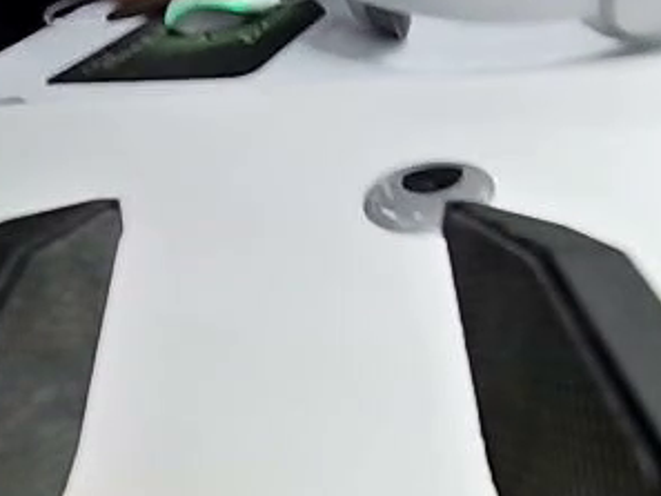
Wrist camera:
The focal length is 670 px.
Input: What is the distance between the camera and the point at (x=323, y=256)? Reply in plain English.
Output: The distance from the camera to the point at (x=323, y=256) is 0.294 meters.
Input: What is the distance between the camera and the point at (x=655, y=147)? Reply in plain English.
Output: The distance from the camera to the point at (x=655, y=147) is 0.308 meters.
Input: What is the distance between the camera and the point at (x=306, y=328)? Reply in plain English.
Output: The distance from the camera to the point at (x=306, y=328) is 0.262 meters.
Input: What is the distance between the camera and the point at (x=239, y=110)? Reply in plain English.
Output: The distance from the camera to the point at (x=239, y=110) is 0.447 meters.
